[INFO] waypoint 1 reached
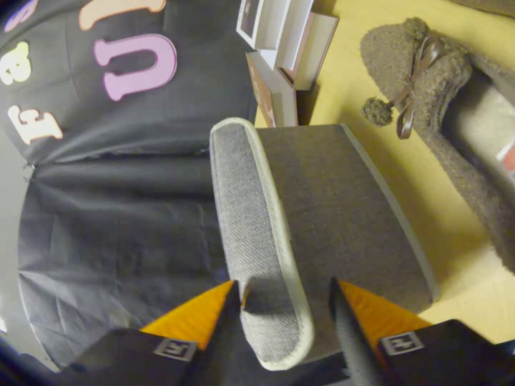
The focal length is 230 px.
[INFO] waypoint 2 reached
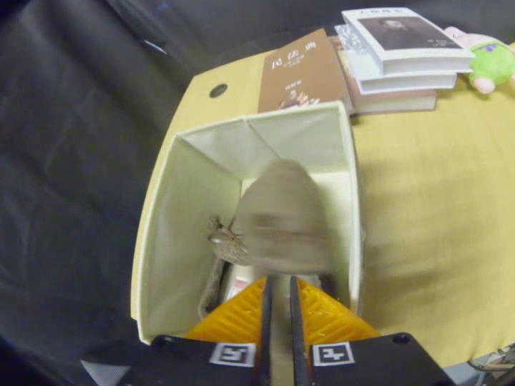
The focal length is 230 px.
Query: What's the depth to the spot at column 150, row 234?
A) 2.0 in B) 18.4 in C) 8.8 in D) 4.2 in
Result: C
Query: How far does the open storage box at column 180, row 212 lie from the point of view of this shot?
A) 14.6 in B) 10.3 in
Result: B
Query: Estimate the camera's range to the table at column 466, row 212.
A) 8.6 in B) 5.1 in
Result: A
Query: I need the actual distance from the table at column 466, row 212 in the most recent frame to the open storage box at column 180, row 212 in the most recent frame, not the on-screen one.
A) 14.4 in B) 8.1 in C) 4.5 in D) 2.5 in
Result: A
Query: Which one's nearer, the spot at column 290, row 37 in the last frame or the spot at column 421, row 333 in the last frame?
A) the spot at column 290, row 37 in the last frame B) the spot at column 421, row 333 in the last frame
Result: B
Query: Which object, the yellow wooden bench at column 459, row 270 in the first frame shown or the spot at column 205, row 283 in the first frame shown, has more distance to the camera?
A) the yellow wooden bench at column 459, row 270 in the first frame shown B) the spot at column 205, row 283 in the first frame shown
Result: B
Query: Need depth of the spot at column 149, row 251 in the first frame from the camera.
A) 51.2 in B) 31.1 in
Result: B
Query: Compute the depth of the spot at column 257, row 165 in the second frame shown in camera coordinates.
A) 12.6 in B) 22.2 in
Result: A
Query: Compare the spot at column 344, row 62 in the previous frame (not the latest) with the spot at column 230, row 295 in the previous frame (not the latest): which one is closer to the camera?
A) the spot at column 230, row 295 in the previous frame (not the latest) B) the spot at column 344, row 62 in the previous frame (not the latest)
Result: A
